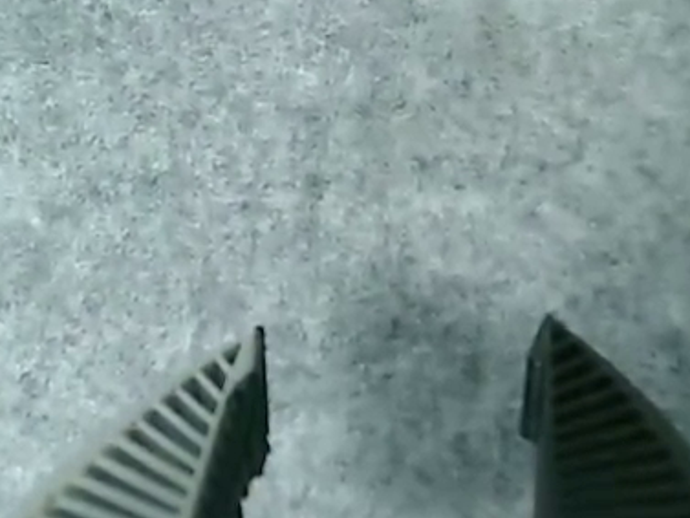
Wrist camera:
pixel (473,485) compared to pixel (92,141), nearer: Pixel (473,485).
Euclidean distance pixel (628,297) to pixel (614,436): 38 mm.
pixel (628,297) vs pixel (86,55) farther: Pixel (86,55).
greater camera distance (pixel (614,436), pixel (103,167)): Pixel (103,167).
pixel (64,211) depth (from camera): 156 mm.
